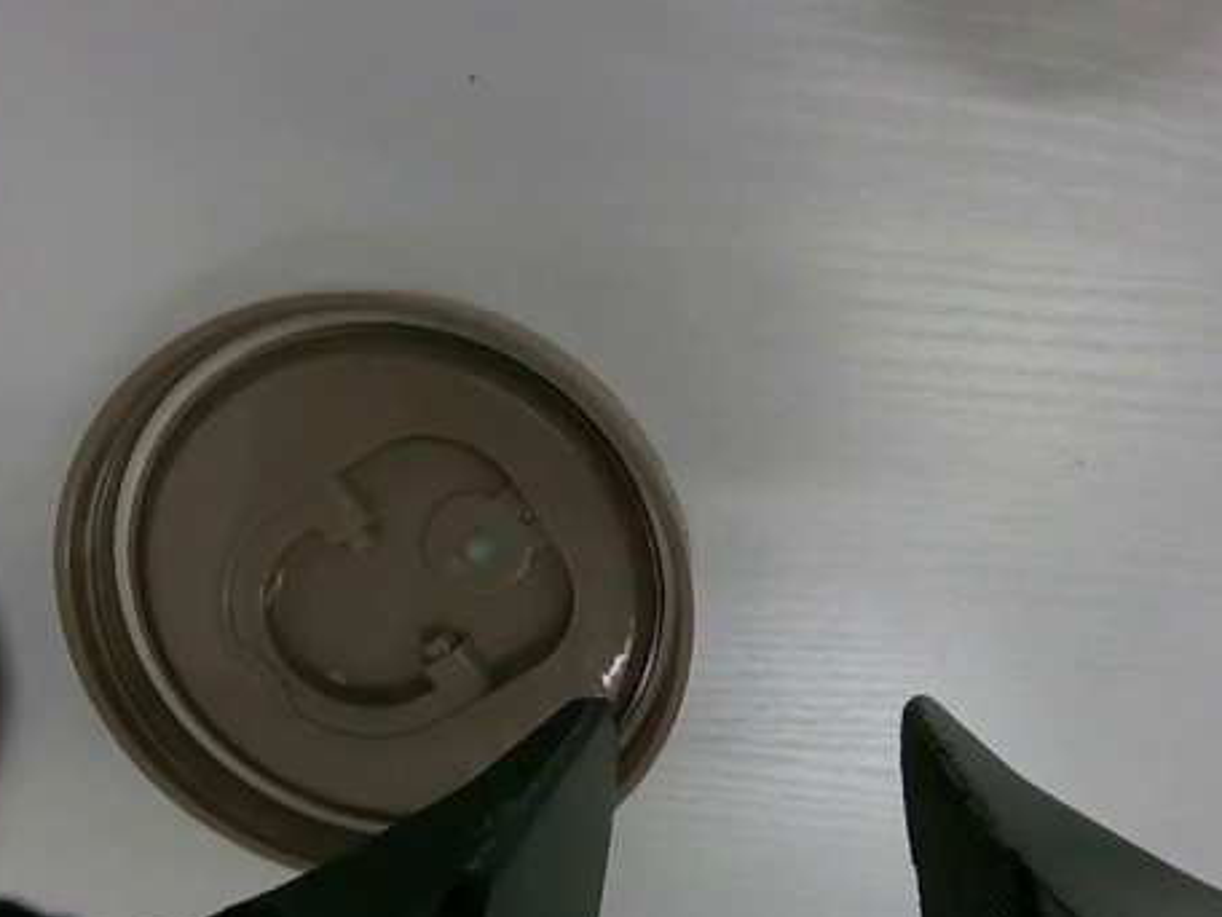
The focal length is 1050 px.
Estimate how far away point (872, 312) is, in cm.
19.3
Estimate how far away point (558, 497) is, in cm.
19.5
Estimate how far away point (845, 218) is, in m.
0.188
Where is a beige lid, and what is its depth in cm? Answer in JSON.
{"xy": [365, 529], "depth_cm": 20.0}
